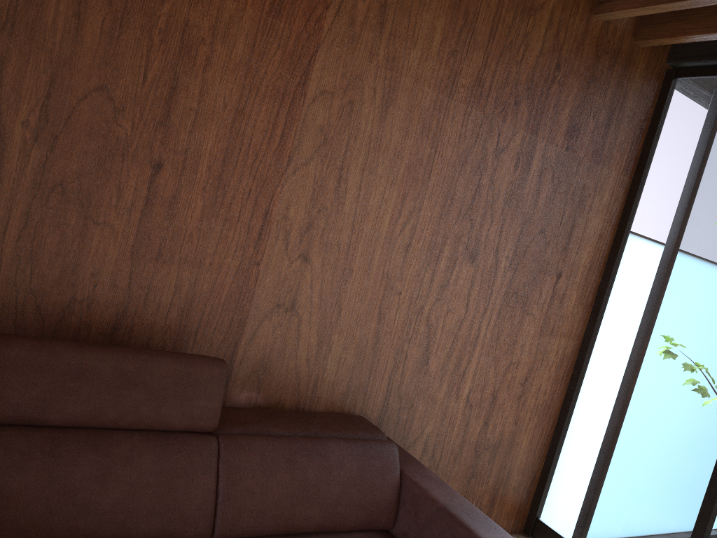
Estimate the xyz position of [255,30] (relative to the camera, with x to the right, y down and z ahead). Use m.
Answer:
(-0.33, -0.71, 1.83)

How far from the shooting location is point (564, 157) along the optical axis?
2.60 m

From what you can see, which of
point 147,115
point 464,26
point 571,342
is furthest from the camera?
point 571,342

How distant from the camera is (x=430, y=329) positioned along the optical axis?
7.96 feet

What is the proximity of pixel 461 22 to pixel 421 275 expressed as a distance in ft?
3.01

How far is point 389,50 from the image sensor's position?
207 cm

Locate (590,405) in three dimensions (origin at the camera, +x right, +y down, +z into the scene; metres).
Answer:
(1.02, 0.61, 2.84)

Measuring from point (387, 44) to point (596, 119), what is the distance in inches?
42.8

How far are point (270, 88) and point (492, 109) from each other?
90 centimetres

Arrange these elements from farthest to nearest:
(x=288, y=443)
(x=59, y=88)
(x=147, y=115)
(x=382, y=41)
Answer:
(x=382, y=41) → (x=288, y=443) → (x=147, y=115) → (x=59, y=88)

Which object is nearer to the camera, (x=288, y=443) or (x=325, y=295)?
(x=288, y=443)

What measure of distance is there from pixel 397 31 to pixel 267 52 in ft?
1.55

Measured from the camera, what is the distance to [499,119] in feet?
7.80

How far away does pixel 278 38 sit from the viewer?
1868mm

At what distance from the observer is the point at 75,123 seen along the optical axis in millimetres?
1639

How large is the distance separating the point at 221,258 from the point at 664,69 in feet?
7.16

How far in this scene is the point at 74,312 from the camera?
1.74 metres

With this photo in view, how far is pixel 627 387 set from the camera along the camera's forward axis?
8.89 feet

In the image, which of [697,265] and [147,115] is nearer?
[147,115]

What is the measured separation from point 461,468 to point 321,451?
98cm

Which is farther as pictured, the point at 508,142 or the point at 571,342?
the point at 571,342

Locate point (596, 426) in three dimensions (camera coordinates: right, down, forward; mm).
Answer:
(1028, 695, 2796)

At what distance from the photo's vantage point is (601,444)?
9.06ft
